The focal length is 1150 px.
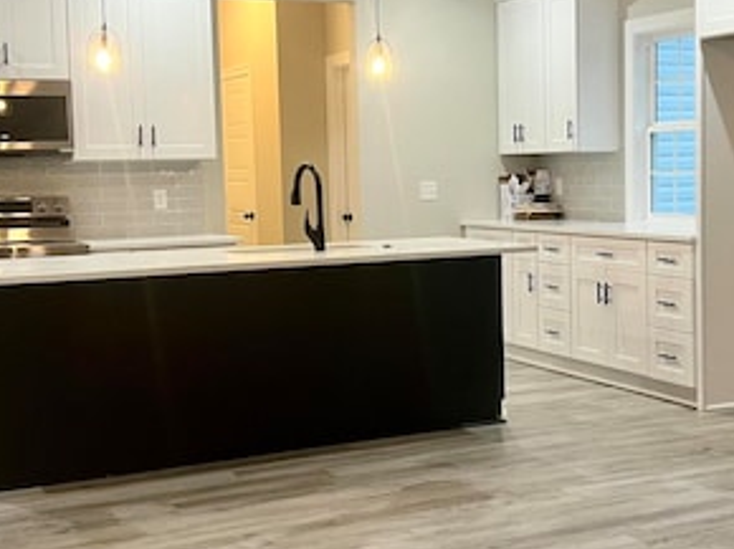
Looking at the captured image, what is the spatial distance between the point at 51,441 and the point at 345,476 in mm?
1207

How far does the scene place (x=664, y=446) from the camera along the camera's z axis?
5167 mm

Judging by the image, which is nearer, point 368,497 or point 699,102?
point 368,497

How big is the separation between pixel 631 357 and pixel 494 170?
213 centimetres

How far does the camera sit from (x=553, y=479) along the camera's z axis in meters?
4.67

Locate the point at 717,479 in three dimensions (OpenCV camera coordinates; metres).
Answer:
(1.41, 0.82, 4.60)

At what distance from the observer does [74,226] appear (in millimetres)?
6944

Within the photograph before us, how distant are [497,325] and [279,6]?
13.7ft

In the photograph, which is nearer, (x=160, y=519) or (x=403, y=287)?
(x=160, y=519)

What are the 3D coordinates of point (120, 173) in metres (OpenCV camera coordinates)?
(-1.48, -0.61, 7.03)

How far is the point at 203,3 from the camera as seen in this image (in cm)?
683

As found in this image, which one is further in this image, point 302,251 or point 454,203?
point 454,203

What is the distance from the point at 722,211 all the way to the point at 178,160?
3.22 metres

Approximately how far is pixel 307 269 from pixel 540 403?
5.61ft

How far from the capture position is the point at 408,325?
213 inches

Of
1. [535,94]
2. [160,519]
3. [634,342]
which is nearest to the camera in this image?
[160,519]

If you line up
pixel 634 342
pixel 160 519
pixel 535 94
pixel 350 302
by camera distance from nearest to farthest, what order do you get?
pixel 160 519
pixel 350 302
pixel 634 342
pixel 535 94

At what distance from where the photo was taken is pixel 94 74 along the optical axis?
664 centimetres

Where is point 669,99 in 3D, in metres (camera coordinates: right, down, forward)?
(1.86, -1.07, 6.95)

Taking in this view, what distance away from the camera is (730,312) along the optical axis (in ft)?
19.3

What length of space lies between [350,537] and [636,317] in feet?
9.09

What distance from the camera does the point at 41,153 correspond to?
6591 mm

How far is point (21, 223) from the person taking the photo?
6.75 metres
